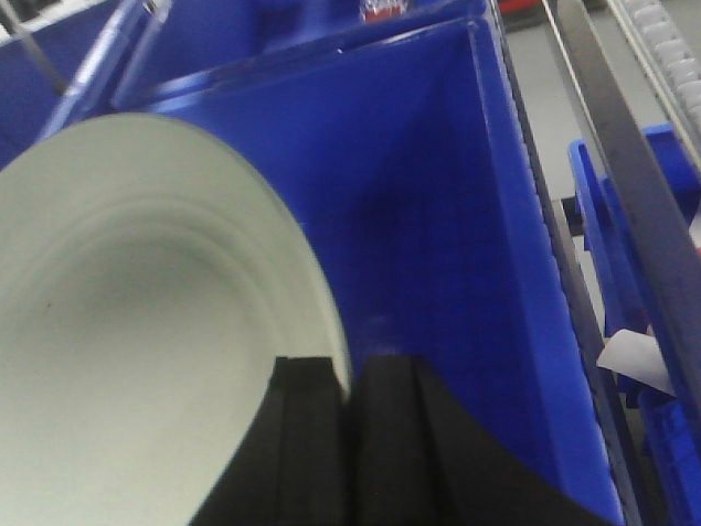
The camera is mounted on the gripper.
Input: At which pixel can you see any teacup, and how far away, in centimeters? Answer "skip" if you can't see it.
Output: skip
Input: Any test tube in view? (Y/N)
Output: N.
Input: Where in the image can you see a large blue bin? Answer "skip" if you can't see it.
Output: (439, 276)
